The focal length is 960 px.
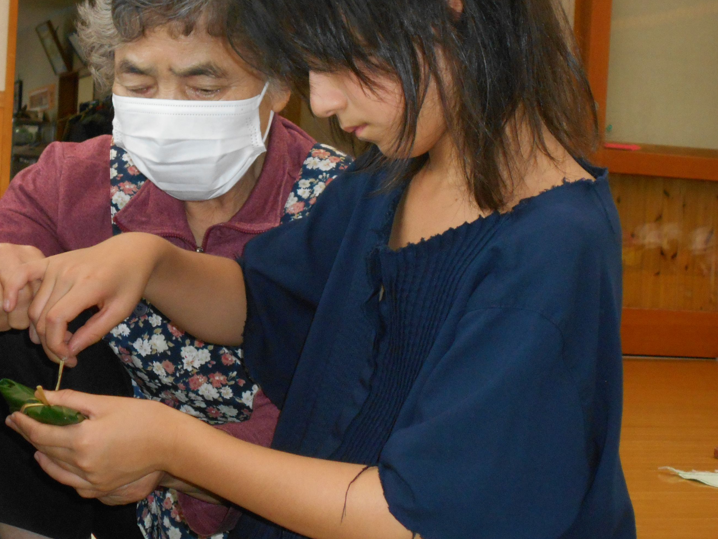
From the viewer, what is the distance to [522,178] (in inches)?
34.6

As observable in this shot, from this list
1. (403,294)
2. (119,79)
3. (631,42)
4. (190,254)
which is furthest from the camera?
(631,42)

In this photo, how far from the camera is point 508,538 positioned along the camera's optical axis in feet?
2.45

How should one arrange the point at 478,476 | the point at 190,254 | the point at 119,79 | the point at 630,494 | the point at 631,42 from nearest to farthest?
the point at 478,476
the point at 190,254
the point at 119,79
the point at 630,494
the point at 631,42

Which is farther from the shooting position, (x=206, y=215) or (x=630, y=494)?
(x=630, y=494)

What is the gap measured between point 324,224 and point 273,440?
260 millimetres

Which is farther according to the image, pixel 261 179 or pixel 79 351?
pixel 261 179

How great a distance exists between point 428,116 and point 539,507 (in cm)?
35

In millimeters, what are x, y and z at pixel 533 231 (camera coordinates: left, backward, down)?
(-146, -805, -32)

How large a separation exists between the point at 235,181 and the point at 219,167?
2.0 inches

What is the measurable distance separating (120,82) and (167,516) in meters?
0.62

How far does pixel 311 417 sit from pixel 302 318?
6.0 inches

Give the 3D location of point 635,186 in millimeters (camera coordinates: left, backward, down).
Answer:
(-1517, -5284, -453)

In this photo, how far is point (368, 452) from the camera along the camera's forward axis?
948mm

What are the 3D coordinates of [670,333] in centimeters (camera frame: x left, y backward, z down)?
(-172, -531, 35)

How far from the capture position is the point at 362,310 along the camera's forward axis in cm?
99

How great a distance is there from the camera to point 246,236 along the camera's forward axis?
4.55 feet

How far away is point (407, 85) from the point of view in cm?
84

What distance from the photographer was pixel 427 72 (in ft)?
2.78

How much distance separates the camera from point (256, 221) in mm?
1406

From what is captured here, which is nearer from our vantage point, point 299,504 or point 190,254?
point 299,504

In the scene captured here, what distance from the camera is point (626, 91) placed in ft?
17.2

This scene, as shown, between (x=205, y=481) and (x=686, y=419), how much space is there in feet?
9.03
